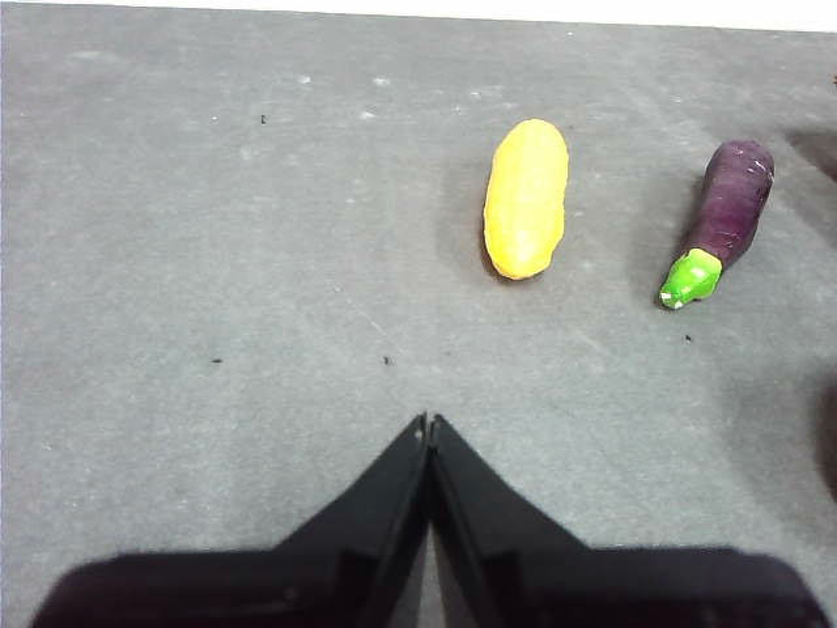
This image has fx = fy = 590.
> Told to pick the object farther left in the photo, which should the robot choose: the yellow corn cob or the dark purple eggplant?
The yellow corn cob
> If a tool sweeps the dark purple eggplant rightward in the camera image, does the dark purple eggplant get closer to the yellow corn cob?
No
